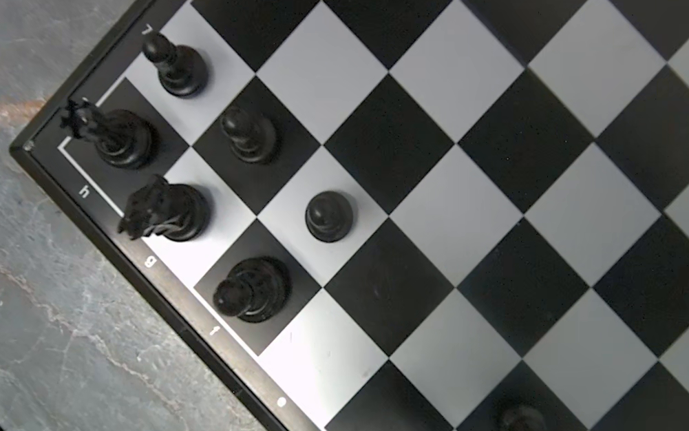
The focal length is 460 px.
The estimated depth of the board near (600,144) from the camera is 15.1 centimeters.
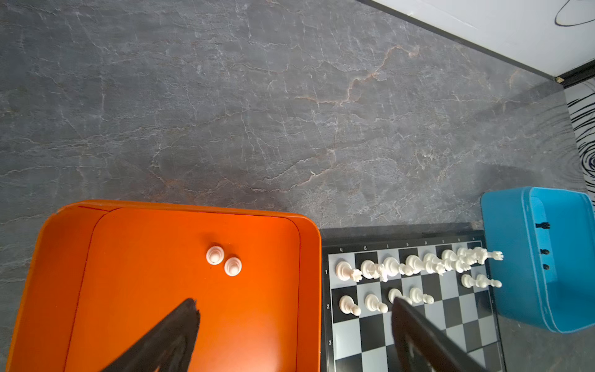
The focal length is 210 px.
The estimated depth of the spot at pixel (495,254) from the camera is 27.4 centimeters.
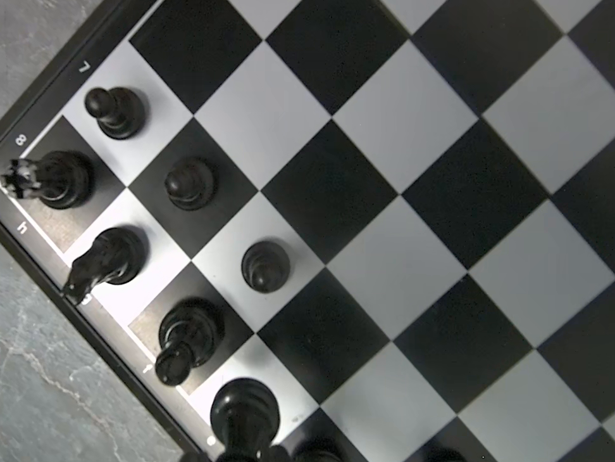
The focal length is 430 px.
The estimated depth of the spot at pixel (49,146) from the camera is 12.9 centimeters.
